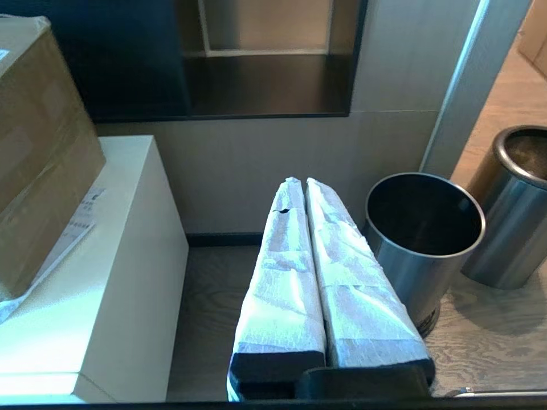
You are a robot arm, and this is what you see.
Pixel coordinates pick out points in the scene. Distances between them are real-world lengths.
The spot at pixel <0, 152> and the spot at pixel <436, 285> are 25 inches apart.
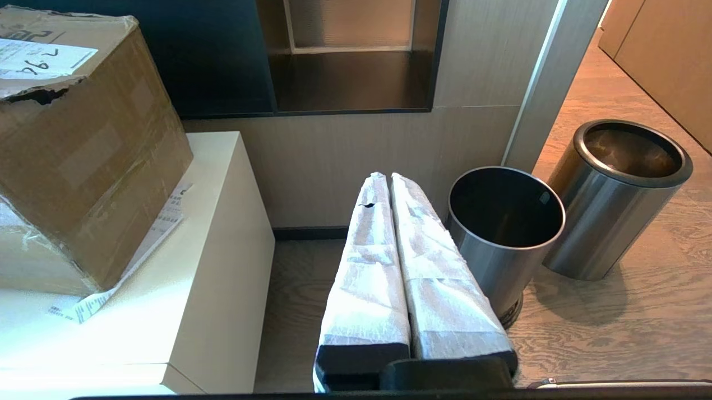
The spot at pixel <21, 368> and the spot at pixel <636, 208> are 37 inches apart.
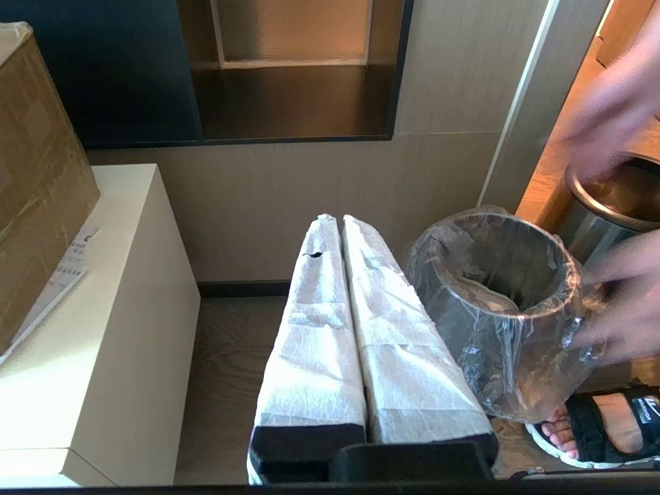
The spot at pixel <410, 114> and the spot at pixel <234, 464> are 24 inches apart.
